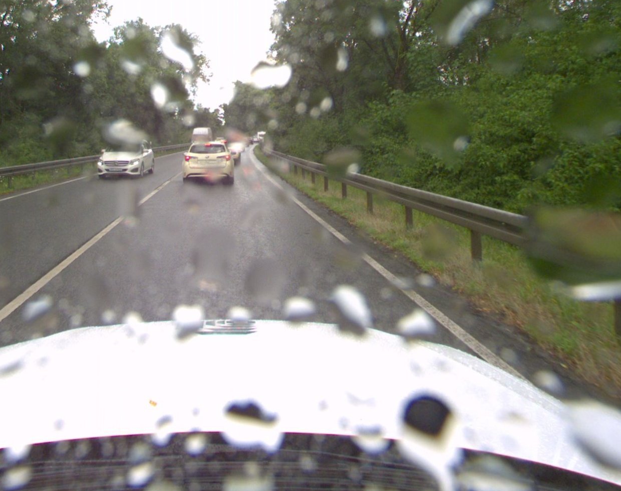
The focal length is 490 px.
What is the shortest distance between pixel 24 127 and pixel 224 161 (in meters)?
13.6

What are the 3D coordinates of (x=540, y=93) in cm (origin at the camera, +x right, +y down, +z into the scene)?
(369, -253, 865)

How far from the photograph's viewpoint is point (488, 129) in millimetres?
8786

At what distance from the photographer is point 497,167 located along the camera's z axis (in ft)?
29.5

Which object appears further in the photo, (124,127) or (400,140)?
(124,127)

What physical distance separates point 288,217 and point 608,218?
4749mm

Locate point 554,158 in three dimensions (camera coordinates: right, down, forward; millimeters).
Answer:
(3084, -1189, 7079)

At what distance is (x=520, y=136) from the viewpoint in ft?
28.3

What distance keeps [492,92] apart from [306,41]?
32.0 feet

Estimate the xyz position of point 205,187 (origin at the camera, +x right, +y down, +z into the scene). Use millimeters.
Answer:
(-3294, -1701, 14803)

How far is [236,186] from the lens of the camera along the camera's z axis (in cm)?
1546

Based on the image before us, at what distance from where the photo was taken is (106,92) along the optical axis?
33.4 m

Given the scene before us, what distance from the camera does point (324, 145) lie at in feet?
67.2

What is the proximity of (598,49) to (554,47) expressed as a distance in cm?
166

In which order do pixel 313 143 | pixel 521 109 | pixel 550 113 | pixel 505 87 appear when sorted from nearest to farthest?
pixel 550 113
pixel 521 109
pixel 505 87
pixel 313 143

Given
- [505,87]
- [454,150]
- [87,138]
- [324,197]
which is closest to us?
[505,87]

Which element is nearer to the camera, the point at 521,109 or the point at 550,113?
the point at 550,113

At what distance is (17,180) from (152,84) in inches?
1352

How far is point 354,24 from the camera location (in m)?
17.1

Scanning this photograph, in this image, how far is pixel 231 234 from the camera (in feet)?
25.4

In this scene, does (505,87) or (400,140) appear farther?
(400,140)

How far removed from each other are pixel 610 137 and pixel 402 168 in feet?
21.0

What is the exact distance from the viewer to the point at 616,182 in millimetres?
7025
